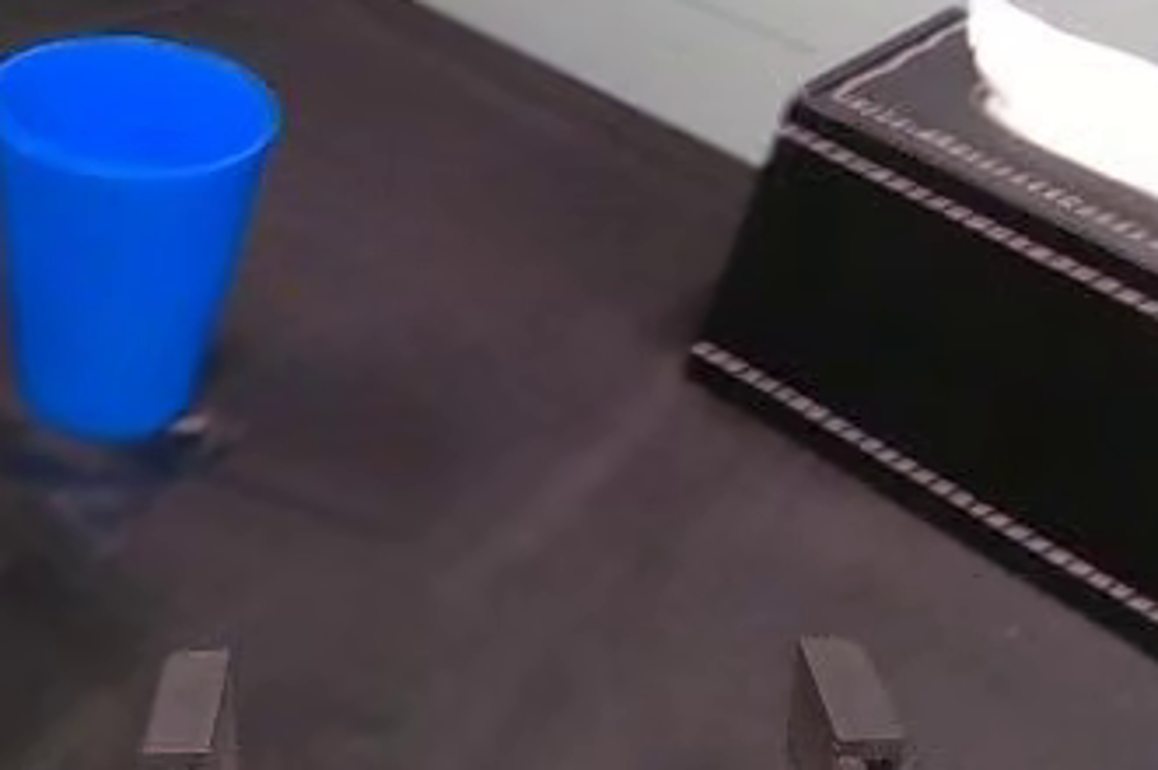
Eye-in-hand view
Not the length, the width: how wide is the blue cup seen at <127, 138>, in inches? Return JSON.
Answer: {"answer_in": 2.2}
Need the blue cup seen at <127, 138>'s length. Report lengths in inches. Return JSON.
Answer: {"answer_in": 3.8}
